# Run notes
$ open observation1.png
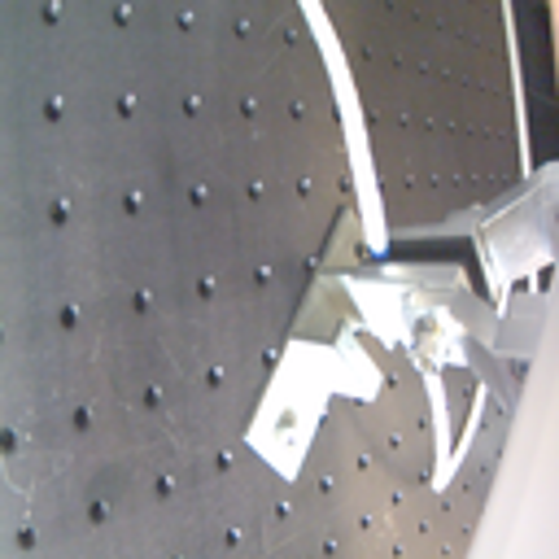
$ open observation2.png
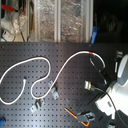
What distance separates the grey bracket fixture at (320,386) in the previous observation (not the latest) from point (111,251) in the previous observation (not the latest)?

9.8 cm

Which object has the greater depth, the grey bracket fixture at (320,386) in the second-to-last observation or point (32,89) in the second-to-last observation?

the grey bracket fixture at (320,386) in the second-to-last observation

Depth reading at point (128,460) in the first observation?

14.7 cm

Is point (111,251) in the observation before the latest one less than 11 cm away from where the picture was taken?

no

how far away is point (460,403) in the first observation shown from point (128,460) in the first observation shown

20.9 cm

